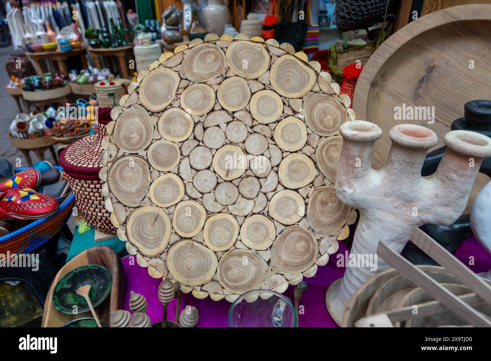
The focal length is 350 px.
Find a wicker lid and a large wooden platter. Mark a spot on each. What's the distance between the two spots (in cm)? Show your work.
Wicker lid: at (86, 150), depth: about 64.5 cm
Large wooden platter: at (228, 167), depth: about 53.7 cm
Difference across the image: about 27.1 cm
Depth difference = 64.5 - 53.7 = 10.8 cm
Straight-line distance = sqrt(difference across the image^2 + depth difference^2) = sqrt(27.1^2 + 10.8^2) = 29.2 cm
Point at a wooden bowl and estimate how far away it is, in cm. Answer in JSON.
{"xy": [107, 304], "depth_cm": 54.4}
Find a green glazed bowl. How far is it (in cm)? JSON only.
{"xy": [78, 281], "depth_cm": 55.7}
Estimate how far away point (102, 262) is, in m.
0.583
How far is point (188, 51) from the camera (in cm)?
52.7
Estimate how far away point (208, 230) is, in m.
0.508
